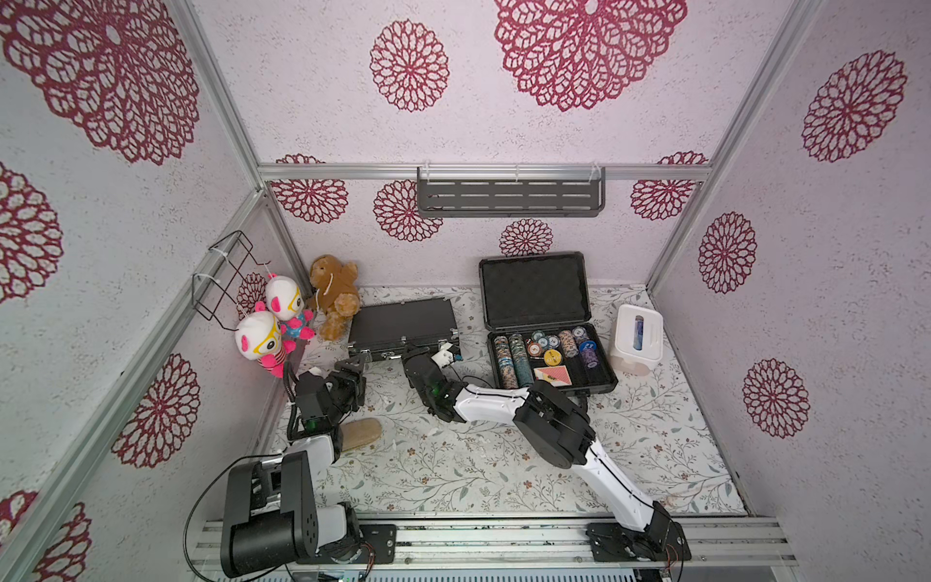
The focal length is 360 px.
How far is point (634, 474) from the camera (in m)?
0.853
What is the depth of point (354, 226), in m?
1.094
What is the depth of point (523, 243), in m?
1.159
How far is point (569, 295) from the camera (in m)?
1.099
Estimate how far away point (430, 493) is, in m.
0.826
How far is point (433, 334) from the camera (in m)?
1.043
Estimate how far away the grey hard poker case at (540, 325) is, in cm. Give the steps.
Actual size ≈ 33.4 cm
Endpoints: (485, 329), (594, 321)
Size in pixels = √((594 − 485)² + (329 − 321)²) = 109 px
Distance = focal length × actual size / size in pixels = 360 × 33.4 / 109 = 110.3 cm
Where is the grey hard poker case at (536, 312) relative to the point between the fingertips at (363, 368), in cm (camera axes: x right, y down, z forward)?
46.8, -14.5, 18.4
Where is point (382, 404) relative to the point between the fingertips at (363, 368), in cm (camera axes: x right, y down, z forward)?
3.3, 10.5, 6.3
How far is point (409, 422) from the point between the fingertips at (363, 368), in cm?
18.5
